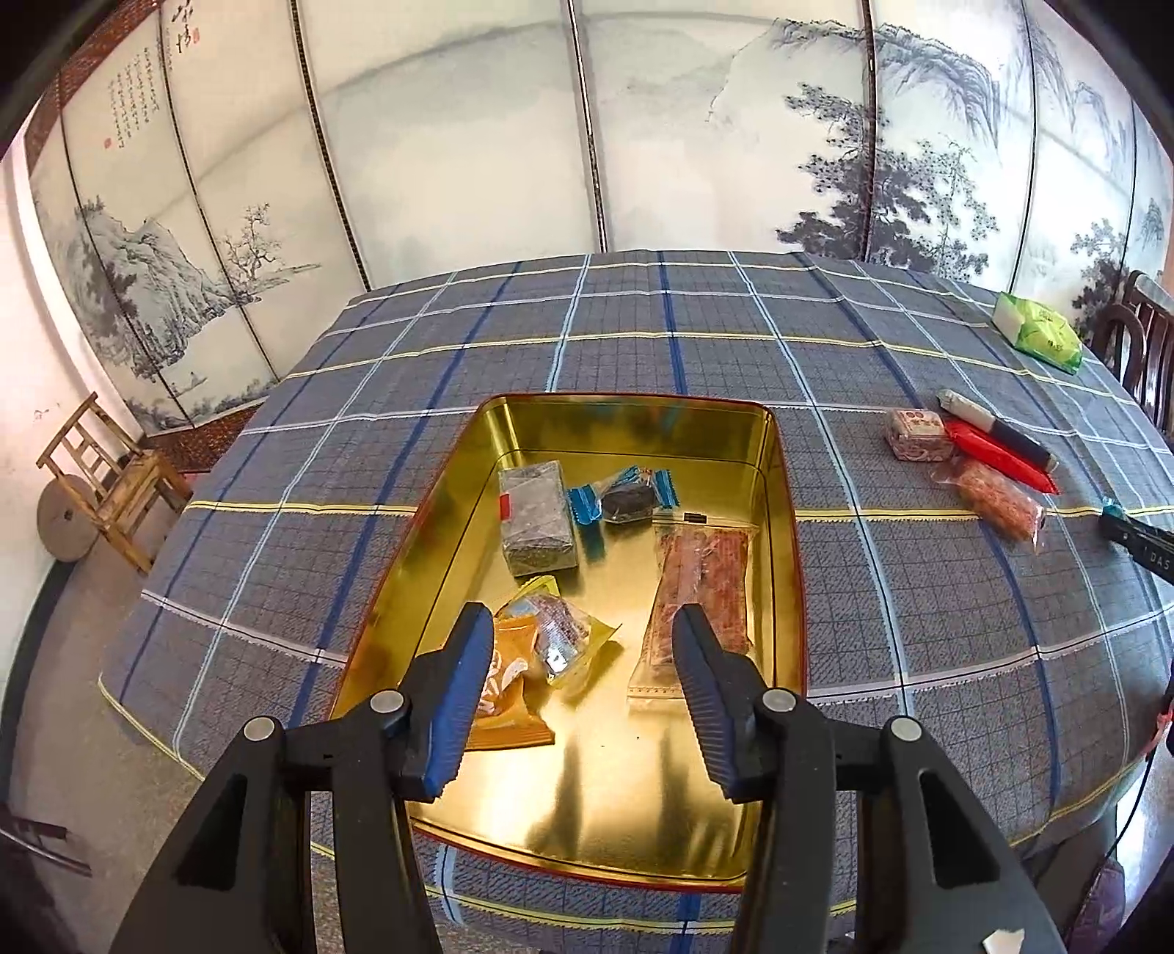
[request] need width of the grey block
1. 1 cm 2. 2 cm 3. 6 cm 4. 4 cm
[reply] 4
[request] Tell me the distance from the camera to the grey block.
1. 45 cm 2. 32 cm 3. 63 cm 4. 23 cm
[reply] 4
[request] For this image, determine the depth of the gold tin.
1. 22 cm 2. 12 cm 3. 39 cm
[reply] 1
